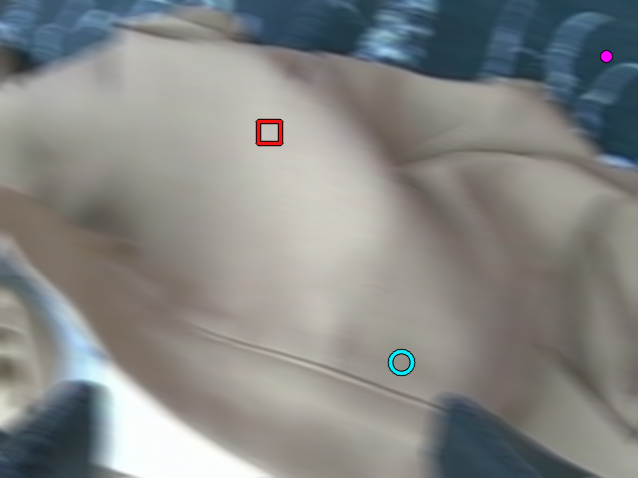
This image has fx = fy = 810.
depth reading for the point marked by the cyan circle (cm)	25.2
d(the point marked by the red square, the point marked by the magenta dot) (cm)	14.4
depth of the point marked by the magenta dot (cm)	33.9
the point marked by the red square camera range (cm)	30.1
